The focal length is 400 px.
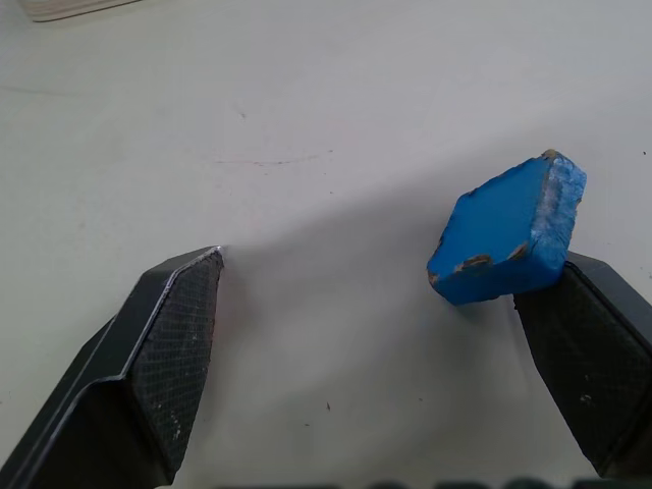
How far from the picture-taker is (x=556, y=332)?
77 mm

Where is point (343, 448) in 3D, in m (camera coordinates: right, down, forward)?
(0.005, 0.045, 0.088)

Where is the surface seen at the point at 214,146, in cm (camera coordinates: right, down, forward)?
(-3.3, -3.0, 12.4)

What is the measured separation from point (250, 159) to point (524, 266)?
0.08m

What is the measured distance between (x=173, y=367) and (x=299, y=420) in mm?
34

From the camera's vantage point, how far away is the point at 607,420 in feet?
0.21

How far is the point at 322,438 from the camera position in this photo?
88mm

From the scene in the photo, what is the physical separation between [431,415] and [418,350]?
0.57 inches

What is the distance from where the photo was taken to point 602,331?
6.5cm

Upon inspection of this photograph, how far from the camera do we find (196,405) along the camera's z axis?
76mm

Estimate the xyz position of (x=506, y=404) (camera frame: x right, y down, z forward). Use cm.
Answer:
(4.2, 3.7, 9.1)

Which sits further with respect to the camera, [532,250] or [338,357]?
[338,357]

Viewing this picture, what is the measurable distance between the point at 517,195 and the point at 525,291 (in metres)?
0.02

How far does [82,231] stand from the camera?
0.363 ft

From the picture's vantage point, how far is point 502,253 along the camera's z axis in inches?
2.95

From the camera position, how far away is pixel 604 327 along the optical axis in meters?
0.07

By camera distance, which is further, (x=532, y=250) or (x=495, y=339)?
(x=495, y=339)

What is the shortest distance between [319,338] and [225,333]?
0.02 metres

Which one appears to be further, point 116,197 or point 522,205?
point 116,197

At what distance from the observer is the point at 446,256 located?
0.295 feet

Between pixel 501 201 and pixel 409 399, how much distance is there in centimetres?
4.9
